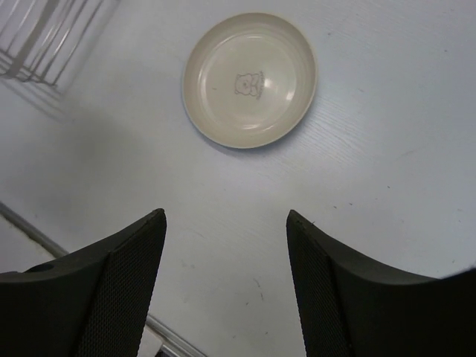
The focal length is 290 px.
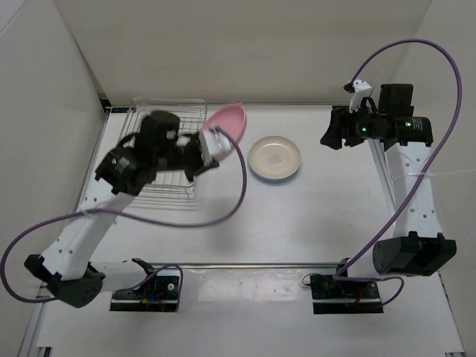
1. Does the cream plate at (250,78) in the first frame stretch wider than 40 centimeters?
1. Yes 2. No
2
